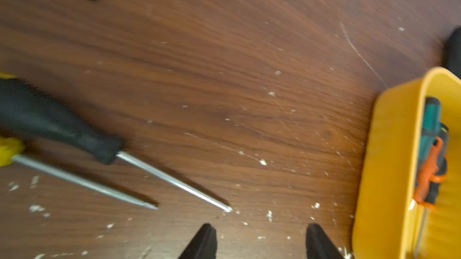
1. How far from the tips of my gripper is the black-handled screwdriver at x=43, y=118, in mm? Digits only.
144
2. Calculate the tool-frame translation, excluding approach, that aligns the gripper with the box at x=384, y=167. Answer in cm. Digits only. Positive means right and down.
[13.3, 5.7]
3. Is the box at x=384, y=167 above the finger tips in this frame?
yes
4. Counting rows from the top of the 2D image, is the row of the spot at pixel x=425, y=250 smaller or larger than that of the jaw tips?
larger
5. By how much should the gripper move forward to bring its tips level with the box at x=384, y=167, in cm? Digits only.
10.4
